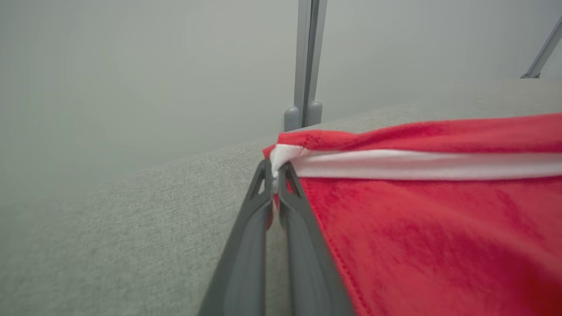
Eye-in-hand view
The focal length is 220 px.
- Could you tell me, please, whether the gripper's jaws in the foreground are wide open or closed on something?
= The jaws are closed on something.
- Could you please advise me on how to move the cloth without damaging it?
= Please move it slowly with a gentle hold, and avoid tugging so the material doesn't stretch or tear.
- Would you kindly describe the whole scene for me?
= A grey two-fingered gripper is pinching the corner of a red cloth with a white band along it. The cloth is over a speckled grey surface, with a plain pale grey background behind. Some slim grey bars can be seen at the top of the view.
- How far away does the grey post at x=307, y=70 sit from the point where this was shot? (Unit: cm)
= 47.0
